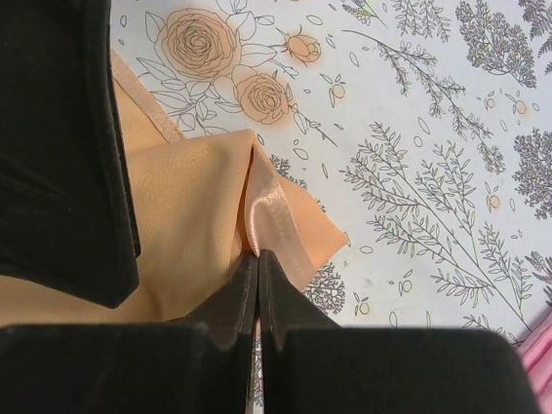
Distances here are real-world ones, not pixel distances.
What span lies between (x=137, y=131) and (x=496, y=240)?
8.25 inches

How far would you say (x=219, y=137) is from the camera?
15.4cm

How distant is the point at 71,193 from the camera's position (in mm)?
90

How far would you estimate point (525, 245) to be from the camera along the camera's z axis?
0.237 m

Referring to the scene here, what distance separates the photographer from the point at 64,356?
0.031 m

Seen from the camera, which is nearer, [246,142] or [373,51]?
[246,142]

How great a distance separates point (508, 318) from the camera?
0.223 metres

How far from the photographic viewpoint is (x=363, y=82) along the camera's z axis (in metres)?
0.217

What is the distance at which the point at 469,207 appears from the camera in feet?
0.745

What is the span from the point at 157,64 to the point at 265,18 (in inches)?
2.56

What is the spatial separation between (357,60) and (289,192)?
0.106 meters

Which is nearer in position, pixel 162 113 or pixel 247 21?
pixel 162 113

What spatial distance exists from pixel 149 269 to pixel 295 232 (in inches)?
2.27

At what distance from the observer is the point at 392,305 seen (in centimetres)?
19.9

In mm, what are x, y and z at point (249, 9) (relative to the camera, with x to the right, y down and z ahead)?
(-14, -104, 200)

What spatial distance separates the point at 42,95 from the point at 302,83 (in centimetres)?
14.7

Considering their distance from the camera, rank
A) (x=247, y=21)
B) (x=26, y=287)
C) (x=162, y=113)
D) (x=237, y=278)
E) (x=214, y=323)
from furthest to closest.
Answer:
(x=247, y=21) > (x=162, y=113) > (x=26, y=287) > (x=237, y=278) > (x=214, y=323)

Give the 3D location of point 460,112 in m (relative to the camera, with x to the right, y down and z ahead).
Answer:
(0.113, -0.058, 0.238)

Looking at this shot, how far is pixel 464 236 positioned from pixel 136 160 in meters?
0.182

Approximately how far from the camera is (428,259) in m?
0.211

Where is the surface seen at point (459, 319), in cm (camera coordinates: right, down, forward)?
(10.1, 6.2, 21.2)

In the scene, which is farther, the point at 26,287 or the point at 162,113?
the point at 162,113

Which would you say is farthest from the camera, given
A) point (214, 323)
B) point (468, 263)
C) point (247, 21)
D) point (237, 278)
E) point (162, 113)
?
point (468, 263)
